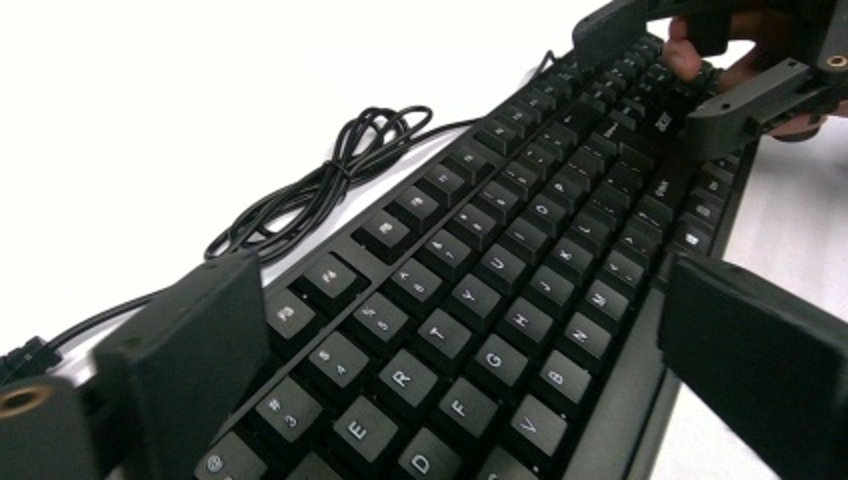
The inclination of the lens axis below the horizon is 50°.
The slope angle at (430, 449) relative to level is 5°.
